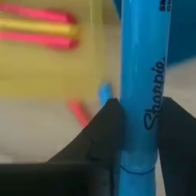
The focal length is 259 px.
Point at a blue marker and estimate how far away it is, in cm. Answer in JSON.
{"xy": [143, 33], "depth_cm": 8.6}
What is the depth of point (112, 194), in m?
0.070
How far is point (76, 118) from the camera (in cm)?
39.9
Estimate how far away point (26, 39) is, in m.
0.385
